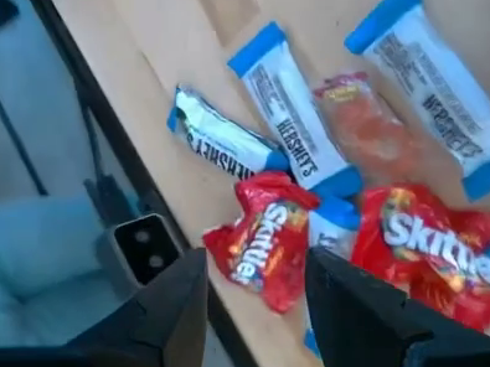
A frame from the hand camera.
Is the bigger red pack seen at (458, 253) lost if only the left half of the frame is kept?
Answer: Yes
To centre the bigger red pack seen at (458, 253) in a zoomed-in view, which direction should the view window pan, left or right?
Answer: Right
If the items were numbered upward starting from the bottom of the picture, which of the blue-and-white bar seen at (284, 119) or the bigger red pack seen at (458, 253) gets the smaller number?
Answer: The bigger red pack
